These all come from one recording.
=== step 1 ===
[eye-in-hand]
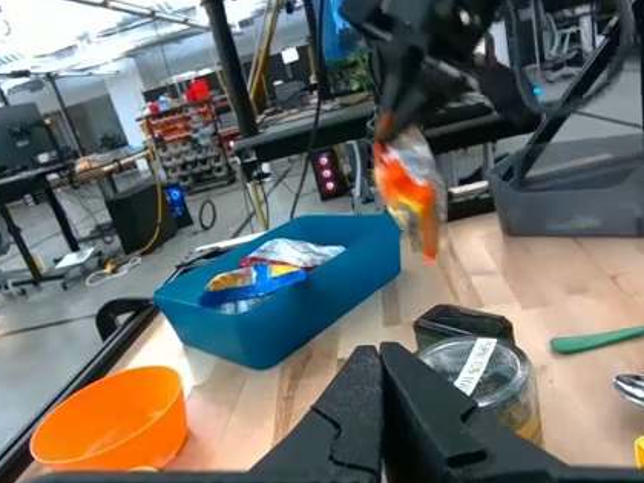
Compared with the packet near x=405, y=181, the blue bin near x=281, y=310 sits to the left in the photo.
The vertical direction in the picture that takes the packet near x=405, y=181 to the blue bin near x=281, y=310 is down.
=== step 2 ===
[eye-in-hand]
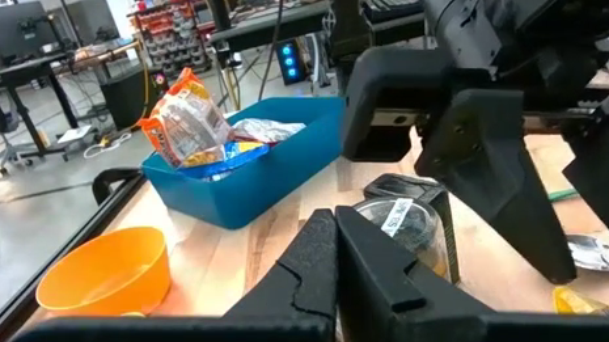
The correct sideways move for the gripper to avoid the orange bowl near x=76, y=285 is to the right.
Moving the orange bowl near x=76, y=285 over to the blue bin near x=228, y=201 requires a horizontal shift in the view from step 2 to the right.
